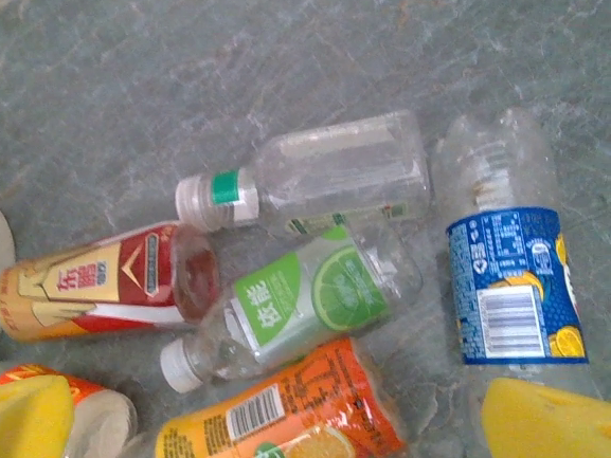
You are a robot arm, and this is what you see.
In image coordinates, the red-and-gold bottle @ (104, 281) lies on the following side of the gripper: left.
In this photo, the way the red-and-gold bottle @ (104, 281) must go, left or right, to reach the blue-labelled bottle @ (510, 281) is right.
best vertical move in the frame to get closer to the orange-labelled bottle @ (283, 428): down
The side of the image the blue-labelled bottle @ (510, 281) must move toward to reach the orange-labelled bottle @ (283, 428) is the left.
